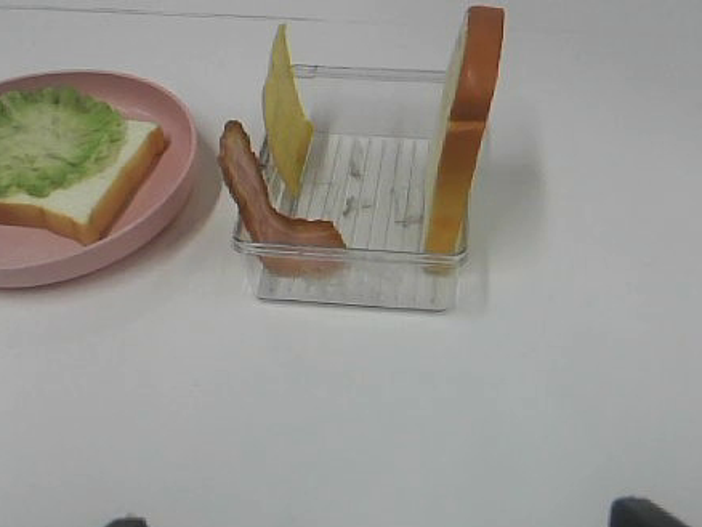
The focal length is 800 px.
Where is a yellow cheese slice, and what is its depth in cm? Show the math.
Location: (289, 127)
Endpoints: (272, 47), (299, 182)
Size in pixels = sqrt((299 - 272)^2 + (182 - 47)^2) = 138 px
Physical size: about 8.8 cm
Depth = focal length * physical size / size in pixels = 800 * 8.8 / 138 = 51.0 cm
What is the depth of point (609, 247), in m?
0.508
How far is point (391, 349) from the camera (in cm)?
45.7
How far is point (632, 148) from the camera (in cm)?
57.4
